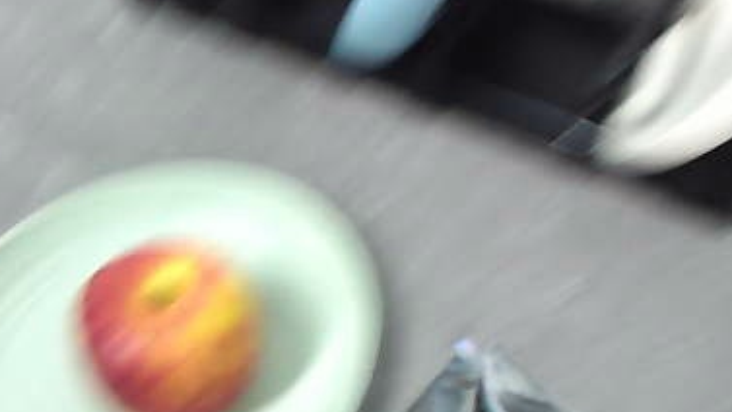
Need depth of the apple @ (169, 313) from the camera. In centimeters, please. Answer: 34 cm
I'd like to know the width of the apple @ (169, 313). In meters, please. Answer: 0.07 m
